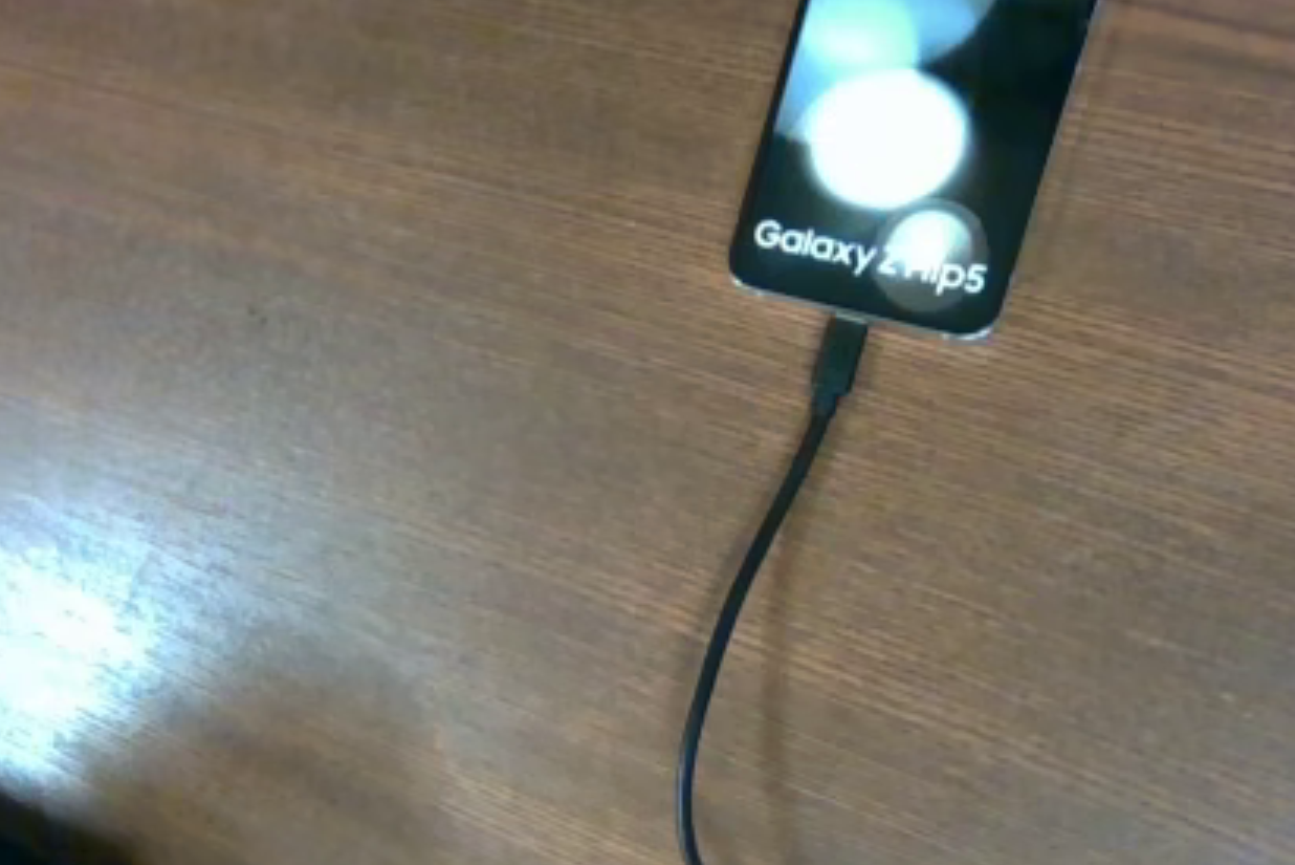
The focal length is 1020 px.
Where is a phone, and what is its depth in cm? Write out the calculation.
Position in the image: (925, 73)
Edges: (777, 98), (1039, 175)
Size in the image = sqrt((1039 - 777)**2 + (175 - 98)**2) = 273 px
Physical size ~ 6.9 cm
Distance = focal length * physical size / size in the image = 1020 * 6.9 / 273 = 25.8 cm
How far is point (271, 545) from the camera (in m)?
0.324
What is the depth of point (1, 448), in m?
0.356
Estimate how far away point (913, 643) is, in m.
0.265
